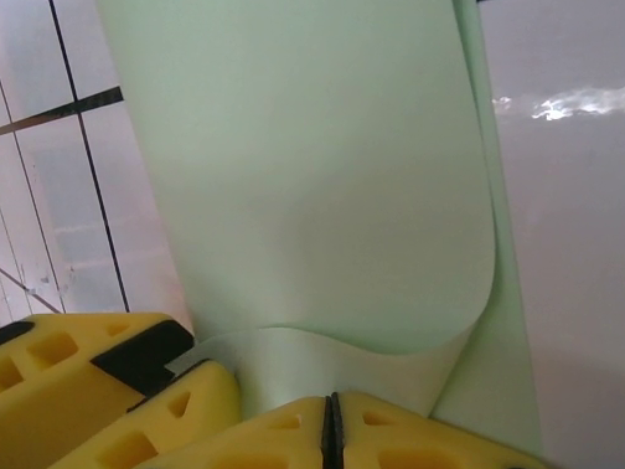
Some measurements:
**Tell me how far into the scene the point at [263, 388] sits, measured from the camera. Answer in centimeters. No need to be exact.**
11 cm.

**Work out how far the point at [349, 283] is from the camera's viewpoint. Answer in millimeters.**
84 mm.

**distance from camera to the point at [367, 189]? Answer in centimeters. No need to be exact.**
8 cm.

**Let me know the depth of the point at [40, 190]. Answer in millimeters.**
230 mm.

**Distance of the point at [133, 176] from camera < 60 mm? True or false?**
False.

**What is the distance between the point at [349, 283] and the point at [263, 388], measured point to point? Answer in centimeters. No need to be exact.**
4 cm.

